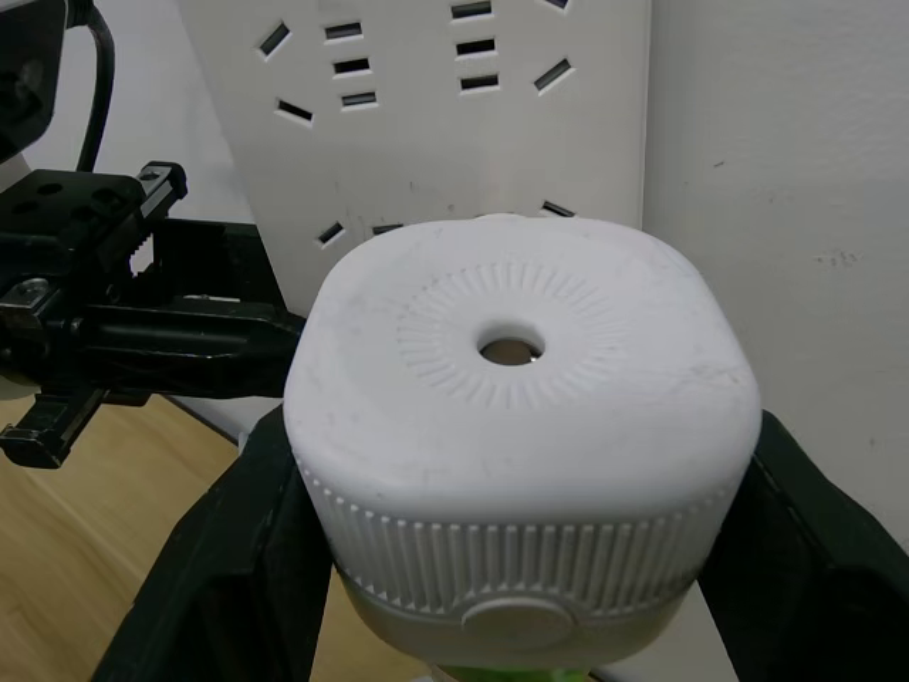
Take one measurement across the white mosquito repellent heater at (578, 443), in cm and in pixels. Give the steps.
Physical size ≈ 5.2 cm
Opposite edges: (289, 435), (752, 449)
Apparent size = √((752 − 289)² + (449 − 435)²) = 463 px
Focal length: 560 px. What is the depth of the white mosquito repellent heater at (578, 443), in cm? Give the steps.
Depth = focal length × physical size / apparent size = 560 × 5.2 / 463 = 6.3 cm
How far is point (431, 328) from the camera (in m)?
0.072
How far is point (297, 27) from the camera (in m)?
0.095
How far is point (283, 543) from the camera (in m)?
0.065
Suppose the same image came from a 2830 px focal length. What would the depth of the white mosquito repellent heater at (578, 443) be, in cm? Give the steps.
Depth = focal length × physical size / apparent size = 2830 × 5.2 / 463 = 31.8 cm
